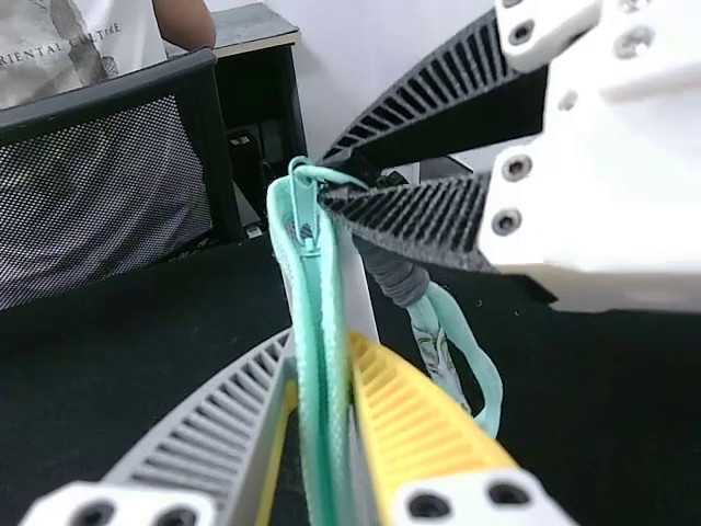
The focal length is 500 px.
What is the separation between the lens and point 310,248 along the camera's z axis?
0.431 ft

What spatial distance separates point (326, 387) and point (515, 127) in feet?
0.261

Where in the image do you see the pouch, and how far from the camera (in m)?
(312, 287), 0.122 m

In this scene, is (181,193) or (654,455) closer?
(654,455)

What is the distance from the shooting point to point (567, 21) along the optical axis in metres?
0.101

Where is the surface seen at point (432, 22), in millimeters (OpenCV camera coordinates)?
(218, -550, 1175)

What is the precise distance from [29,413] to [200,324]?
129 millimetres

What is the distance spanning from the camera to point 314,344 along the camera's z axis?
11.2 cm

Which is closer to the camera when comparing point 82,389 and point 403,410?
point 403,410

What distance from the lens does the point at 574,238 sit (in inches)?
3.30

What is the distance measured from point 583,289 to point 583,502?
0.237 m

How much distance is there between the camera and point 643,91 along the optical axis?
0.078 meters

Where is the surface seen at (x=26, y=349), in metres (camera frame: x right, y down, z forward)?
(-0.245, 0.073, 0.393)

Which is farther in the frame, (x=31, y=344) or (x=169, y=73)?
(x=169, y=73)

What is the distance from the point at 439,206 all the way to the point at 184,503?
3.01 inches

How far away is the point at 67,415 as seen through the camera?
34.3 cm

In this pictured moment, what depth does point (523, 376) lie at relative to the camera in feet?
1.081

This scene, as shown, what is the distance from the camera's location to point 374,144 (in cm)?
14.3
